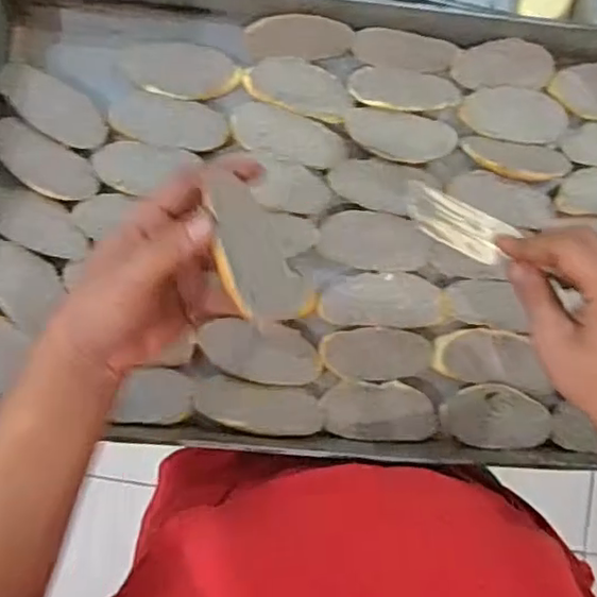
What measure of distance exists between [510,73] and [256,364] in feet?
1.106

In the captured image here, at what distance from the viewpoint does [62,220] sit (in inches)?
20.75

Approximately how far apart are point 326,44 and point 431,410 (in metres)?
0.326

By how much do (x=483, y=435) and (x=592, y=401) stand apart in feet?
0.497

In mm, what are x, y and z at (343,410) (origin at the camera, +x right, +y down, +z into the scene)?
(38, 89, 527)

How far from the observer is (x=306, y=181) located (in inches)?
21.20

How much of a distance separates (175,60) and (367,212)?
0.212m

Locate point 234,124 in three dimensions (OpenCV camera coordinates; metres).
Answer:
(-0.055, -0.150, 0.546)

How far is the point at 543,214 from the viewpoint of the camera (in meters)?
0.551

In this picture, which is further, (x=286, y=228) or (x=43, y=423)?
(x=286, y=228)

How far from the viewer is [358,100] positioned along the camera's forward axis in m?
0.545

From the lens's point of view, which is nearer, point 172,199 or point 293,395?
point 172,199

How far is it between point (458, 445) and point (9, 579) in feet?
1.074

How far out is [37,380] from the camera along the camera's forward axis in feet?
1.253

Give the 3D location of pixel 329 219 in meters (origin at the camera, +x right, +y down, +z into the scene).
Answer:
(0.027, -0.068, 0.542)

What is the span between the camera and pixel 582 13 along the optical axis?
1.796 feet

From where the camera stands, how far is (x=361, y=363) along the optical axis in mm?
539

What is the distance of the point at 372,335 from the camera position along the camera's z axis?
1.770 feet

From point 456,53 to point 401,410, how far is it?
312mm

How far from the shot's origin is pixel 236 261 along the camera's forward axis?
526 millimetres
